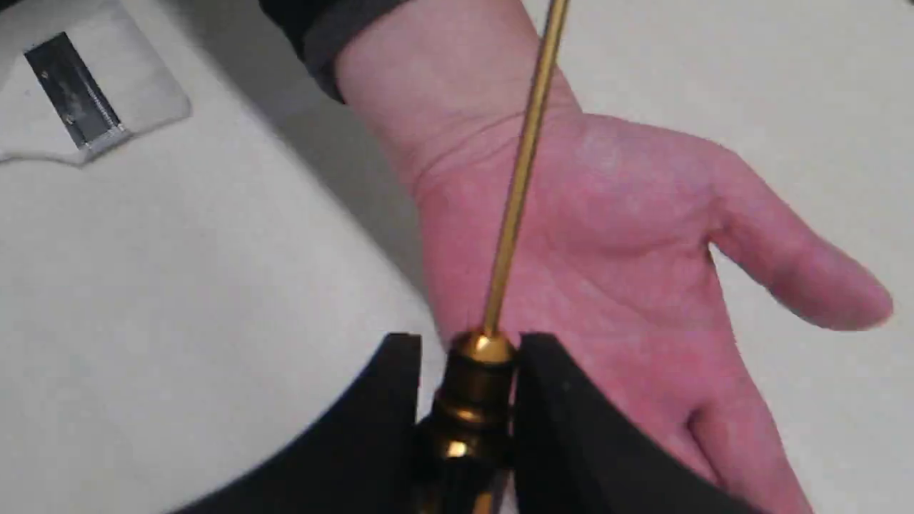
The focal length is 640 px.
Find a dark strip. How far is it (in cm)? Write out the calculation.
Pixel: (72, 88)
Edges: (51, 102), (92, 77)
Apparent span = √((92 - 51)² + (102 - 77)²) = 48 px
True span ≈ 2.8 cm
Distance = focal length × true span / apparent span = 640 × 2.8 / 48 = 37.3 cm
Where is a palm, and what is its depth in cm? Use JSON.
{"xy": [607, 235], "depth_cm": 17.3}
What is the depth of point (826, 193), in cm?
35.2
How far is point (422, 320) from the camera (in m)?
0.330
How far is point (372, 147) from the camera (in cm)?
37.3
